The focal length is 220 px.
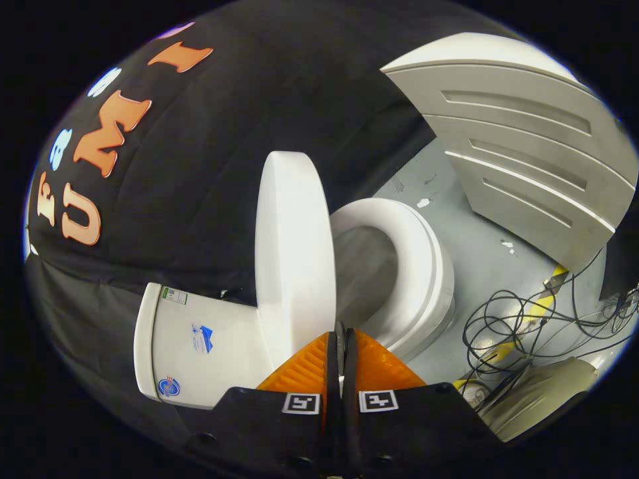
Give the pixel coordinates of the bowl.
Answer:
[367, 273]

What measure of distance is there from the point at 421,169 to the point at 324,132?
47.0 cm

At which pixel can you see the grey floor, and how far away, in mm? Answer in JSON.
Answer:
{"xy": [480, 253], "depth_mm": 565}

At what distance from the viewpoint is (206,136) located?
25.74 inches

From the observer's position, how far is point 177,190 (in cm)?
74.1

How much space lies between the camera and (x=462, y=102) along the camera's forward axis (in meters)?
0.21

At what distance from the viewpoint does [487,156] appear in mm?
292

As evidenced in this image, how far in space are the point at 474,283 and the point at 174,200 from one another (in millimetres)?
1172

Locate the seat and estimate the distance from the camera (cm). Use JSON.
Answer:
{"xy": [421, 266], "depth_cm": 28.1}

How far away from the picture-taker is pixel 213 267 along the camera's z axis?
3.501 feet

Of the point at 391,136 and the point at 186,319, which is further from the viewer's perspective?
the point at 391,136

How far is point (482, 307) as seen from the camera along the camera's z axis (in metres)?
0.49

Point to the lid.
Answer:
(294, 253)

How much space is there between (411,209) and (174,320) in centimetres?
57.4

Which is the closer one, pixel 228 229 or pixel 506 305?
pixel 506 305

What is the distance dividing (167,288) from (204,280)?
68.8cm

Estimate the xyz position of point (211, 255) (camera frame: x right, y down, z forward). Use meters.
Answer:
(-0.554, 0.089, 1.016)

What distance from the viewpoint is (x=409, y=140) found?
3.082 ft

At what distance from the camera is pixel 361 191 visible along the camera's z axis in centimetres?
106.7

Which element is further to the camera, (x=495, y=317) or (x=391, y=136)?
(x=391, y=136)

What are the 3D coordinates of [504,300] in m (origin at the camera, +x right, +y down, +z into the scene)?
(0.541, 0.203, 0.447)
